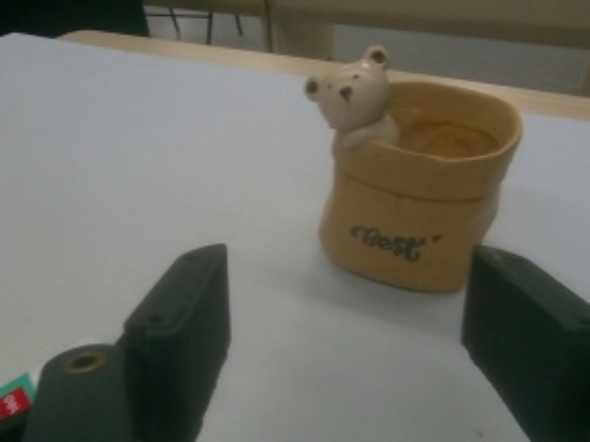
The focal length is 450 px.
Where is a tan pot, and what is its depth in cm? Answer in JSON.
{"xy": [410, 207], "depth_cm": 18.1}
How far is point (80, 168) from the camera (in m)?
0.316
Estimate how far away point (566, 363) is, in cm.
7.1
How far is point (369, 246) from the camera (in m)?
0.204
